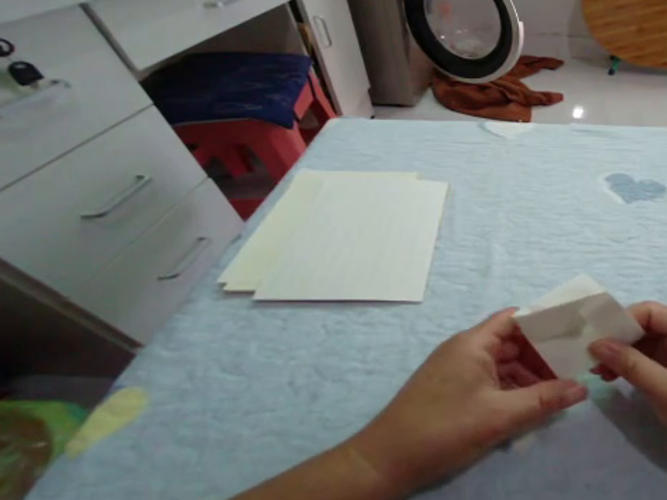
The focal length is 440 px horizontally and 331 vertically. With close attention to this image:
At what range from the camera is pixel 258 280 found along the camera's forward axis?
0.45 metres

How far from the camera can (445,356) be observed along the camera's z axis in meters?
0.28

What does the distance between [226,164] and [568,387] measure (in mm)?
1384

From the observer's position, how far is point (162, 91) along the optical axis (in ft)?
3.16

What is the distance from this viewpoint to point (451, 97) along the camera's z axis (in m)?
1.59

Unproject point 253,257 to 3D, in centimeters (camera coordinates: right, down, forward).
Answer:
(-6.4, 0.5, 47.6)

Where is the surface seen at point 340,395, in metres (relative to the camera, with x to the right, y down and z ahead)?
(0.011, 0.127, 0.367)

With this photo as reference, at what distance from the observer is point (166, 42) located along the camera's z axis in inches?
28.97

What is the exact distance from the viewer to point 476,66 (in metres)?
1.25

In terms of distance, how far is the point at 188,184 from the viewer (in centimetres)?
89.6

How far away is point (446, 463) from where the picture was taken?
25.8cm

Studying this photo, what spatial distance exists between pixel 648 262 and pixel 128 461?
0.40 metres

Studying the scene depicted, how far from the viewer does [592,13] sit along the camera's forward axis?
4.552ft

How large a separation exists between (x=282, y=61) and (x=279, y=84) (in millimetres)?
107

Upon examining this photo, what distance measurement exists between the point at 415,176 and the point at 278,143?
0.51m

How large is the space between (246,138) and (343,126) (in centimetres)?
41.9

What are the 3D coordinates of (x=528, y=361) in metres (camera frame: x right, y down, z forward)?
(0.127, 0.104, 0.309)
